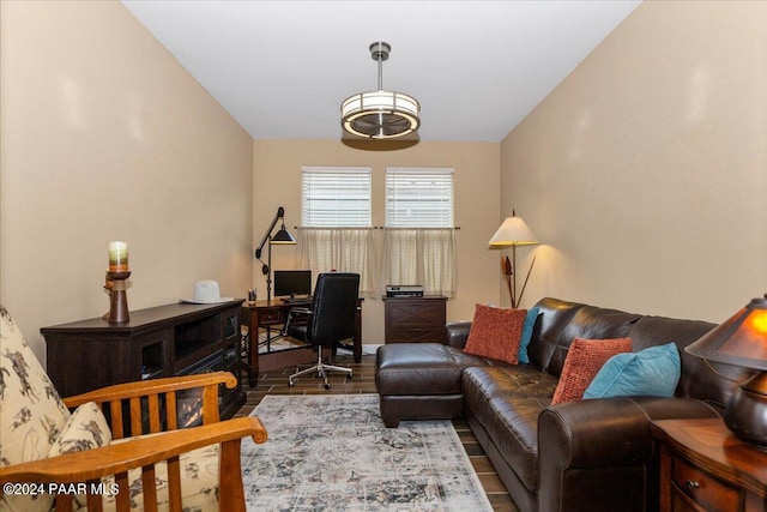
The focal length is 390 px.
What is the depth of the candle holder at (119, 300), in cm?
199.7
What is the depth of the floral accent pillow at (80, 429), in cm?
130.6
